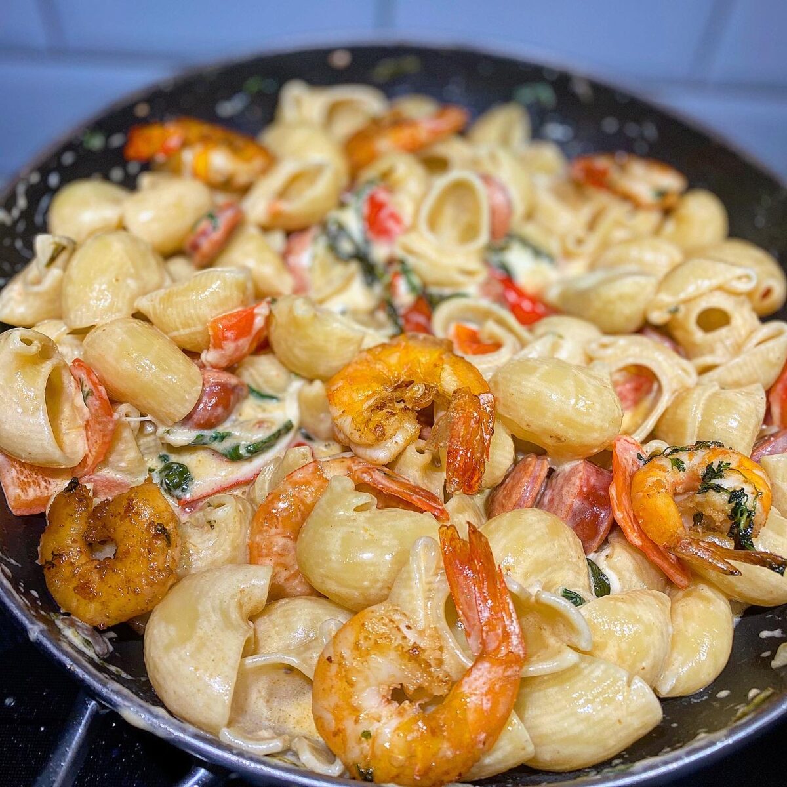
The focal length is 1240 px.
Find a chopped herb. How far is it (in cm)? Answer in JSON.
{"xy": [256, 445], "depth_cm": 33.2}
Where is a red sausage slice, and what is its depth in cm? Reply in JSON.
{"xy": [581, 501], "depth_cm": 31.4}
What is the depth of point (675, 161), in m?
0.444
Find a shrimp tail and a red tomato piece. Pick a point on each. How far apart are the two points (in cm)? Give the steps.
Shrimp tail: pixel (481, 595), depth ~ 27.5 cm
Red tomato piece: pixel (236, 335), depth ~ 33.2 cm
Offset across the image ~ 8.6 cm
Depth offset = 33.2 - 27.5 = 5.7 cm
Distance = sqrt(offset across the image**2 + depth offset**2) = sqrt(8.6**2 + 5.7**2) = 10.3 cm
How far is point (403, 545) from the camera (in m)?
0.292
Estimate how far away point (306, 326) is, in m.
0.332
